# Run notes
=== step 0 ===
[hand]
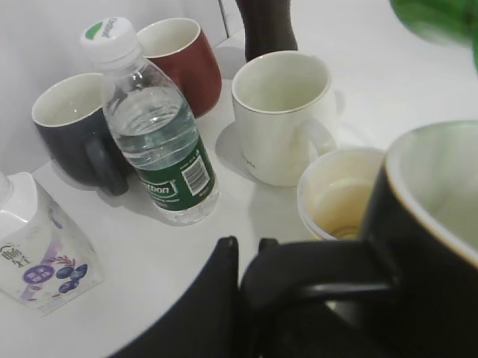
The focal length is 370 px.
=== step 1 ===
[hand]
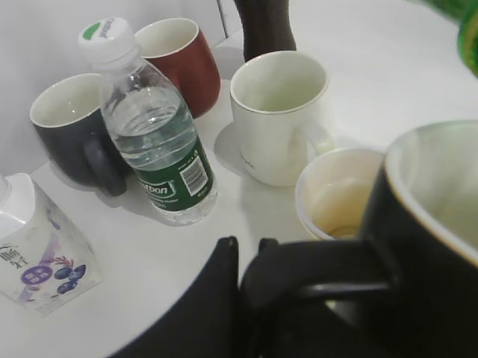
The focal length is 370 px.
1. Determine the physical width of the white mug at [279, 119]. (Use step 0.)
I'd estimate 8.0 centimetres.
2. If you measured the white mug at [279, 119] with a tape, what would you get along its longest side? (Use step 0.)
I'd say 11.7 centimetres.
